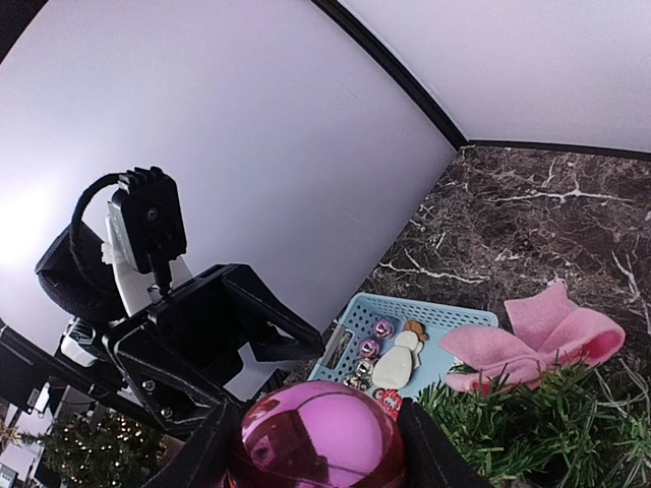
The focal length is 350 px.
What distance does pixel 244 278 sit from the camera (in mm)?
211

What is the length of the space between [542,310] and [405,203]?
0.657 metres

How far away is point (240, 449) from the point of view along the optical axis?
7.0 centimetres

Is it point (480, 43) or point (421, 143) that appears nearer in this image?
point (480, 43)

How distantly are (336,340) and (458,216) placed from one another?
333mm

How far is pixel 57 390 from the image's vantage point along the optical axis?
72.6 cm

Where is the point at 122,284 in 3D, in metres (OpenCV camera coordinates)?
(-0.116, 0.023, 0.187)

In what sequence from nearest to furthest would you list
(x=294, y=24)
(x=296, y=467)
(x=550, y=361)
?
(x=296, y=467) < (x=550, y=361) < (x=294, y=24)

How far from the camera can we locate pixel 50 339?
0.604 metres

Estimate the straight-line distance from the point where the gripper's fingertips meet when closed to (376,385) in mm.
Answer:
498

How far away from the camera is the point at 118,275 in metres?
0.185

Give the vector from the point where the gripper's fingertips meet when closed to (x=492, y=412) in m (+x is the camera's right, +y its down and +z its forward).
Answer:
(0.074, 0.018, 0.028)

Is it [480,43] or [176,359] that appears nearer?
[176,359]

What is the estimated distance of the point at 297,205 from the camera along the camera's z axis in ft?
2.388

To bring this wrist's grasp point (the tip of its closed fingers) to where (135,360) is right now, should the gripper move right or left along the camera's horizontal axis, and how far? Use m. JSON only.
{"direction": "left", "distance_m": 0.090}

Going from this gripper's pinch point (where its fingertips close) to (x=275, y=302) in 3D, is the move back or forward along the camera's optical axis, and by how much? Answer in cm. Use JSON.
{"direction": "forward", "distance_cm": 9.8}

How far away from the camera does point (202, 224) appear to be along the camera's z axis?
26.41 inches

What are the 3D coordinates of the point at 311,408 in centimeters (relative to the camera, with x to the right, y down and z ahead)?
(-0.1, 3.7, 7.4)

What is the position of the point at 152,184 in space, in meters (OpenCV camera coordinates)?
(-0.083, -0.031, 0.162)

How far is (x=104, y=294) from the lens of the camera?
222 millimetres

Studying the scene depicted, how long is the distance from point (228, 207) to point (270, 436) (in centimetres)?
64.5

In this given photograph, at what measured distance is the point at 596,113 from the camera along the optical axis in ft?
1.316

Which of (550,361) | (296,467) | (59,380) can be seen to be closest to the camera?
(296,467)

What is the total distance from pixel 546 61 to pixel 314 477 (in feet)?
1.951

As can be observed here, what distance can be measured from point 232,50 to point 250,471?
2.329 feet

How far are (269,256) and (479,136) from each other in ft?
1.846

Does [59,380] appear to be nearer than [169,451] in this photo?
Yes
